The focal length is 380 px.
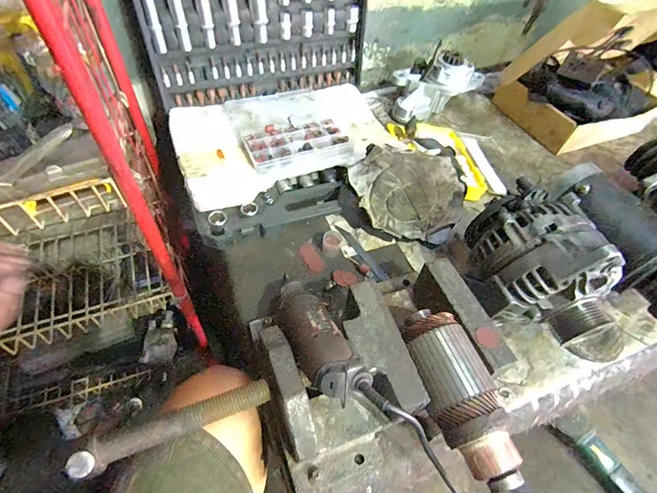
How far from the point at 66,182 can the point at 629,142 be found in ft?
3.410

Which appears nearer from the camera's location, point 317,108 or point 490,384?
point 490,384

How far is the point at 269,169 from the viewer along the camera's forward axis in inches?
23.27

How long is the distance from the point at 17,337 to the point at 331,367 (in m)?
0.606

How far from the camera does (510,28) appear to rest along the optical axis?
94.4 centimetres

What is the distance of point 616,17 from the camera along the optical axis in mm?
600

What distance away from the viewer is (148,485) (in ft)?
1.262

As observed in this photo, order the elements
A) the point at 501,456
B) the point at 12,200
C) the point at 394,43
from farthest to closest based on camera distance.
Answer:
the point at 394,43 → the point at 12,200 → the point at 501,456

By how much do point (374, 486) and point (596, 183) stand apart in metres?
0.516

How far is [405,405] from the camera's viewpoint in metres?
0.363

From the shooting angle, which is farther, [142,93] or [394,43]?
[394,43]

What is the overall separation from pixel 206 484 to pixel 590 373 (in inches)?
19.54

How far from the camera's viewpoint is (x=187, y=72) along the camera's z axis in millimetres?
646

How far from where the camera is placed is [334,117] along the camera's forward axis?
0.706 metres

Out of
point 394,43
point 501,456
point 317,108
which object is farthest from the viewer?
point 394,43

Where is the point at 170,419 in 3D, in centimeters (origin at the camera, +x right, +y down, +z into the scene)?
(-14.9, 16.3, 35.0)

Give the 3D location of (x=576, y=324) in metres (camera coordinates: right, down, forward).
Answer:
(0.283, 0.089, 0.431)

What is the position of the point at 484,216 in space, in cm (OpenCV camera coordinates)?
(20.5, -3.9, 49.9)

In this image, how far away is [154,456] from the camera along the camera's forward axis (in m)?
0.399

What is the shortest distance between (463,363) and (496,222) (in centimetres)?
19.7

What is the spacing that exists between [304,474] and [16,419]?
793mm

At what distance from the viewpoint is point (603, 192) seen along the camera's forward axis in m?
0.551

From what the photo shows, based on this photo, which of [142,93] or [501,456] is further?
[142,93]
